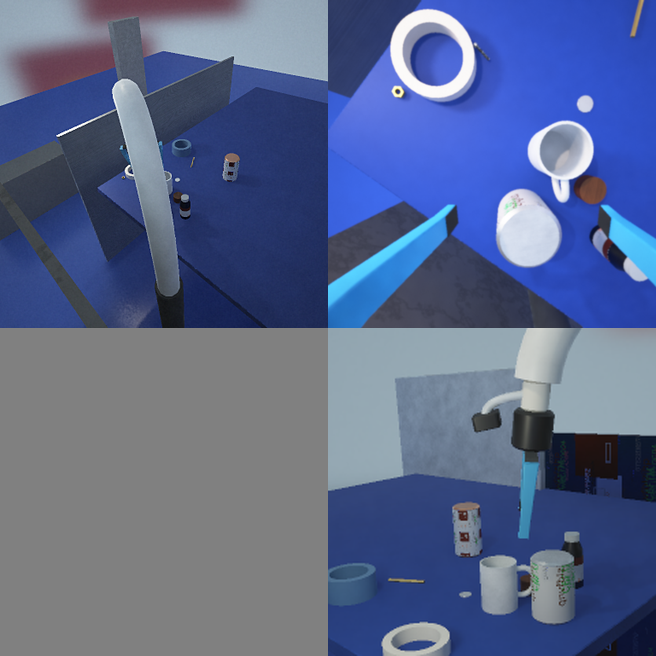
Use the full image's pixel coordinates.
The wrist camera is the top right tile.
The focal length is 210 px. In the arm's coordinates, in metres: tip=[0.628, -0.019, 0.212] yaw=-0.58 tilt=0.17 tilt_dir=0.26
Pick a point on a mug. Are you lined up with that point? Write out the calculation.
Mug: at (561, 154)
Spot straight below the gripper: (515, 182)
Gap right in the picture: about 0.072 m
Gap up in the picture: about 0.044 m
Picture right, in the arm's axes = (cos(yaw), sin(yaw)) = (cos(-0.58), sin(-0.58)) = (0.836, -0.548)
Picture up, in the arm's axes = (-sin(yaw), cos(yaw)) = (0.548, 0.836)
Move = gap right * picture right + gap up * picture up = 0.072 * (0.836, -0.548) + 0.044 * (0.548, 0.836) = (0.084, -0.003) m
Target = tip + move = (0.628, -0.019) + (0.084, -0.003) = (0.712, -0.022) m
Distance to move = sqrt(0.084^2 + (-0.003)^2) = 0.084 m
Lined up (within 0.02 m)? 0.084 >= 0.02, so no
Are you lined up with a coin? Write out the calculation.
Coin: at (584, 104)
Spot straight below the gripper: (515, 182)
Gap right in the picture: about 0.106 m
Gap up in the picture: about 0.119 m
Picture right, in the arm's axes = (cos(yaw), sin(yaw)) = (cos(-0.58), sin(-0.58)) = (0.836, -0.548)
Picture up, in the arm's axes = (-sin(yaw), cos(yaw)) = (0.548, 0.836)
Move = gap right * picture right + gap up * picture up = 0.106 * (0.836, -0.548) + 0.119 * (0.548, 0.836) = (0.154, 0.041) m
Target = tip + move = (0.628, -0.019) + (0.154, 0.041) = (0.782, 0.022) m
Distance to move = sqrt(0.154^2 + 0.041^2) = 0.159 m
Lined up (within 0.02 m)? 0.159 >= 0.02, so no
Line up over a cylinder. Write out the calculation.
Cylinder: at (590, 189)
Spot straight below the gripper: (515, 182)
Gap right in the picture: about 0.110 m
Gap up in the picture: about -0.008 m
Picture right, in the arm's axes = (cos(yaw), sin(yaw)) = (cos(-0.58), sin(-0.58)) = (0.836, -0.548)
Picture up, in the arm's axes = (-sin(yaw), cos(yaw)) = (0.548, 0.836)
Move = gap right * picture right + gap up * picture up = 0.110 * (0.836, -0.548) + (-0.008) * (0.548, 0.836) = (0.088, -0.067) m
Target = tip + move = (0.628, -0.019) + (0.088, -0.067) = (0.716, -0.086) m
Distance to move = sqrt(0.088^2 + (-0.067)^2) = 0.111 m
Lined up to begin with (within 0.02 m)? 0.111 >= 0.02, so no
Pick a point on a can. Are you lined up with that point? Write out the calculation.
Can: at (526, 229)
Spot straight below the gripper: (515, 182)
Gap right in the picture: about 0.007 m
Gap up in the picture: about -0.036 m
Picture right, in the arm's axes = (cos(yaw), sin(yaw)) = (cos(-0.58), sin(-0.58)) = (0.836, -0.548)
Picture up, in the arm's axes = (-sin(yaw), cos(yaw)) = (0.548, 0.836)
Move = gap right * picture right + gap up * picture up = 0.007 * (0.836, -0.548) + (-0.036) * (0.548, 0.836) = (-0.014, -0.034) m
Target = tip + move = (0.628, -0.019) + (-0.014, -0.034) = (0.614, -0.053) m
Distance to move = sqrt((-0.014)^2 + (-0.034)^2) = 0.037 m
Lined up (within 0.02 m)? 0.037 >= 0.02, so no
